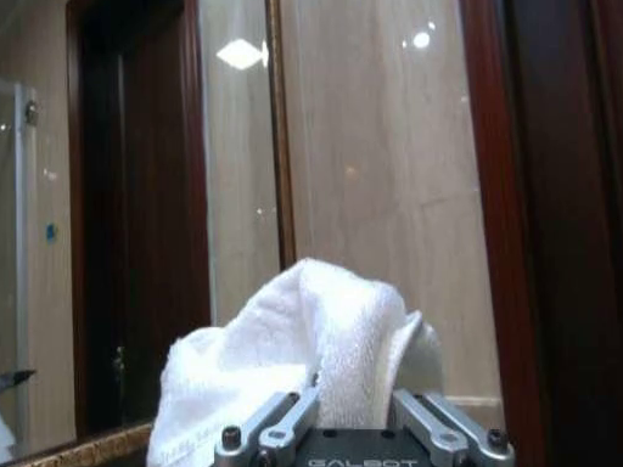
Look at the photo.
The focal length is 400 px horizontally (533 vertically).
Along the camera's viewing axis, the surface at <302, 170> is 95.7 cm out.
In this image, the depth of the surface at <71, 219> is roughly 148.4 cm.
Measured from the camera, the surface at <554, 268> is 71.8 cm away.
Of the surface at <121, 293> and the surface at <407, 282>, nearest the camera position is the surface at <407, 282>.
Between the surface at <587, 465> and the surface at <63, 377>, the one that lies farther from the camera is the surface at <63, 377>.
